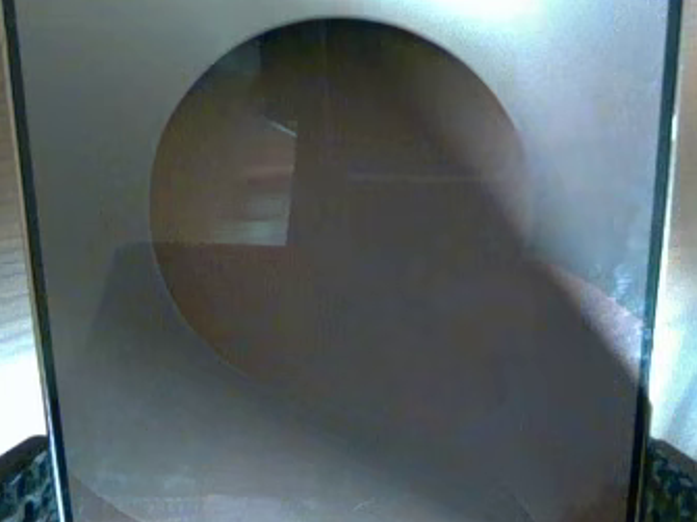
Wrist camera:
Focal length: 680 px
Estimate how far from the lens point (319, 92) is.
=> 0.076 m, roughly.
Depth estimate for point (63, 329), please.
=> Close to 0.084 m.
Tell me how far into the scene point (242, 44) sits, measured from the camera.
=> 0.074 m or so.
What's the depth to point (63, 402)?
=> Around 0.088 m.
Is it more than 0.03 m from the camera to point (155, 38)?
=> yep
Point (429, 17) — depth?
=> About 0.073 m.
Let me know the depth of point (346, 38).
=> 0.074 m or so.
